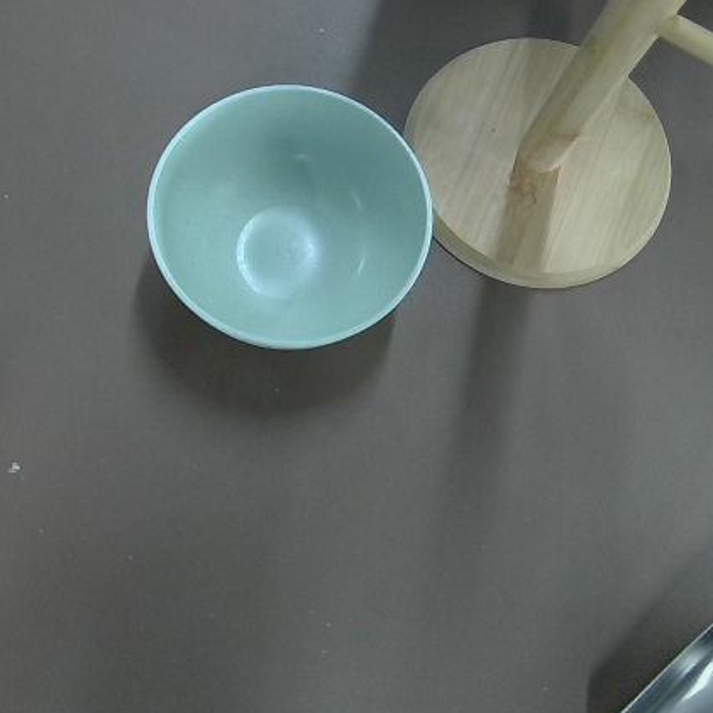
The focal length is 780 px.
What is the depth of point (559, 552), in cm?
38.5
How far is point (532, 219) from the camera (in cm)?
42.3
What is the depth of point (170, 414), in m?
0.40
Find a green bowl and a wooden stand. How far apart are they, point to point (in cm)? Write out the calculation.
Green bowl: pixel (288, 197), depth: about 41.8 cm
Wooden stand: pixel (537, 141), depth: about 40.6 cm
Gap across the image: about 13.2 cm
Depth gap = 41.8 - 40.6 = 1.2 cm
Straight-line distance = sqrt(gap across the image^2 + depth gap^2) = sqrt(13.2^2 + 1.2^2) = 13.3 cm
